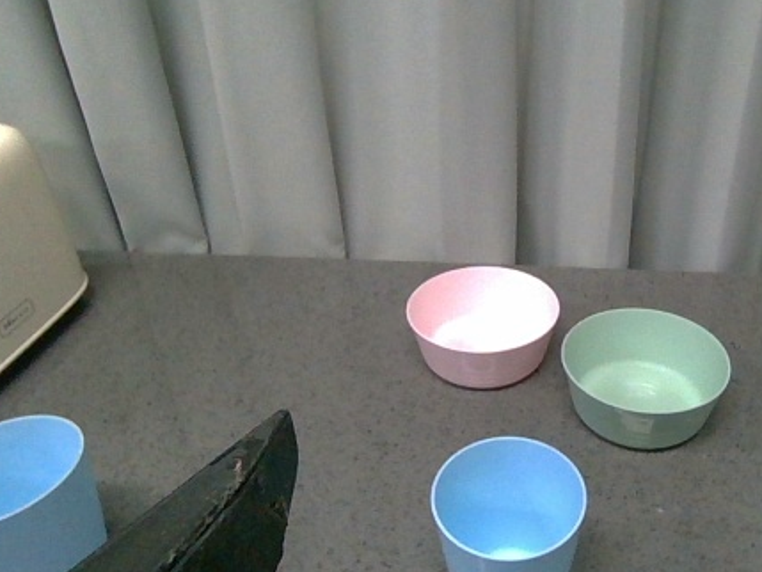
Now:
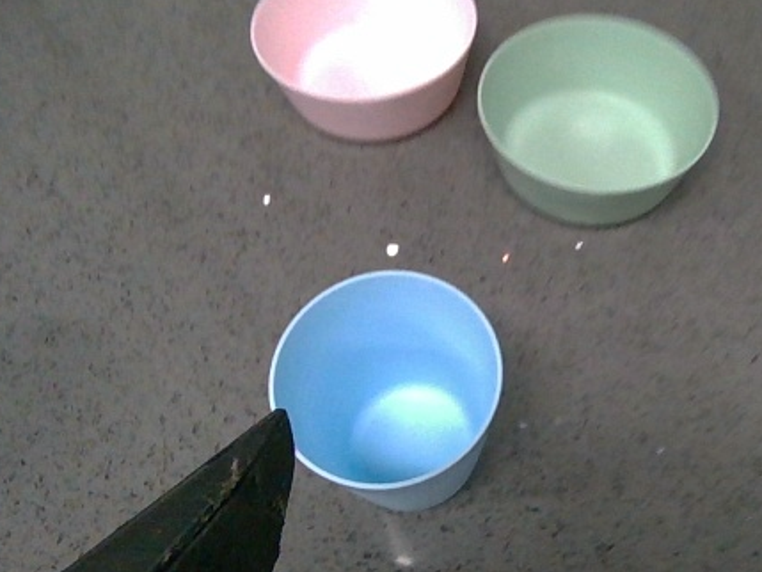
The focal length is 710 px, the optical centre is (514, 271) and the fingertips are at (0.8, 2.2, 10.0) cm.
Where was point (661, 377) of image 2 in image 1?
[702, 557]
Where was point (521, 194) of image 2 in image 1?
[590, 426]
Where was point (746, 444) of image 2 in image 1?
out of view
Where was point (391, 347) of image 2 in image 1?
[502, 504]
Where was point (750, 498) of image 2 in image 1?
out of view
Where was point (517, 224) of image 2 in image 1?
[587, 447]
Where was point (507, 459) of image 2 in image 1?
out of view
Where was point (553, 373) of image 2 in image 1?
[617, 550]
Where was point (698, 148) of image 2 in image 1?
[718, 389]
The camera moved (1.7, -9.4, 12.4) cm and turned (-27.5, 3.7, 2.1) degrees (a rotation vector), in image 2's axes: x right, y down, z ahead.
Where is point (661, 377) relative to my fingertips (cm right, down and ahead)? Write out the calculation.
Same point in image 1: (702, 557)
Lens distortion: small
Without the rotation = (702, 557) rotated by (27.5, -3.7, -2.1) degrees = (646, 195)
Shift in y = 195 - 377 = -182 px
Pixels from centre = 195 - 271 = -76 px
Depth = (focal length · move down - pixels from centre · move ahead) / shift = (710 · (-9.4) - (-76) · 12.4) / (-182) = (-6674 - (-942.4)) / (-182) = -5731.6 / (-182) = 31.5 cm
Right of the camera = (x - centre x) · depth / focal length = (661 - 514) · 31.5 / 710 = 6.5 cm
Down from the camera = (y - centre y) · depth / focal length = (377 - 271) · 31.5 / 710 = 4.7 cm
From the fingertips = (right, down, depth) - fingertips = (6.5, 4.7, 31.5) - (0.8, 2.2, 10.0) = (5.7, 2.5, 21.5) cm
Would the fingertips close on that exact spot? no
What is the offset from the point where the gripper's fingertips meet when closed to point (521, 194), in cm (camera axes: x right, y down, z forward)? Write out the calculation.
Same point in image 1: (590, 426)
Lens distortion: small
Without the rotation = (590, 426) rotated by (27.5, -3.7, -2.1) degrees = (543, 76)
Shift in y = 76 - 194 = -118 px
Pixels from centre = 76 - 271 = -195 px
Depth = (focal length · move down - pixels from centre · move ahead) / shift = (710 · (-9.4) - (-195) · 12.4) / (-118) = (-6674 - (-2418)) / (-118) = -4256 / (-118) = 36.1 cm
Right of the camera = (x - centre x) · depth / focal length = (521 - 514) · 36.1 / 710 = 0.4 cm
Down from the camera = (y - centre y) · depth / focal length = (194 - 271) · 36.1 / 710 = -3.9 cm
From the fingertips = (right, down, depth) - fingertips = (0.4, -3.9, 36.1) - (0.8, 2.2, 10.0) = (-0.4, -6.1, 26.1) cm
Would the fingertips close on that exact spot? no
